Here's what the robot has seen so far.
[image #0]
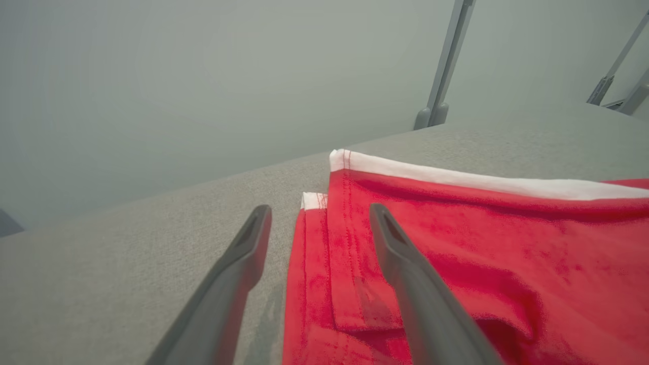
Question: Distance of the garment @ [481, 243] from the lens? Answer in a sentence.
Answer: The distance between the lens and the garment @ [481, 243] is 157 mm.

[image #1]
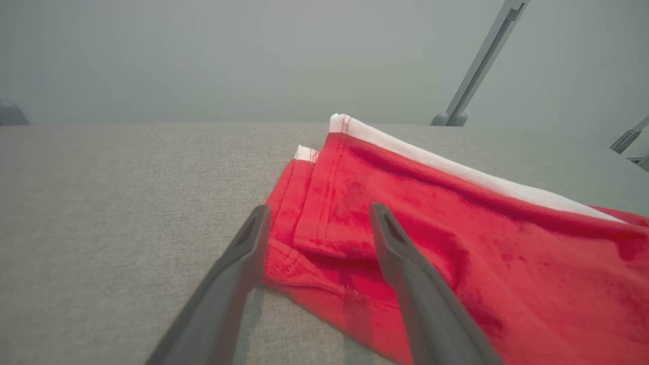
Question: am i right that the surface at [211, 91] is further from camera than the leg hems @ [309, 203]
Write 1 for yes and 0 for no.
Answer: 1

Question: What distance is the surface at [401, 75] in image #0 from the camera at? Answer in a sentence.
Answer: The z-distance from the camera to the surface at [401, 75] in image #0 is 561 mm.

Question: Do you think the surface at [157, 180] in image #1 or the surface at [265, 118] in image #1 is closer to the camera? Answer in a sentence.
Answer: Of the surface at [265, 118] in image #1 and the surface at [157, 180] in image #1, the one nearer the lens is the surface at [157, 180] in image #1.

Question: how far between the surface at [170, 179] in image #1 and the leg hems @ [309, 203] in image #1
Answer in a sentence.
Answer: In the real scene, the surface at [170, 179] in image #1 and the leg hems @ [309, 203] in image #1 are separated by 111 mm, point to point.

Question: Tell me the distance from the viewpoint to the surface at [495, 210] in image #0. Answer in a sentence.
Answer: Seen from the camera, the surface at [495, 210] in image #0 lies at a depth of 176 mm.

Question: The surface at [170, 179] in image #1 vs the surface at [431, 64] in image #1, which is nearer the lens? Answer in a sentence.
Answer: Between the surface at [170, 179] in image #1 and the surface at [431, 64] in image #1, the one more in the foreground is the surface at [170, 179] in image #1.

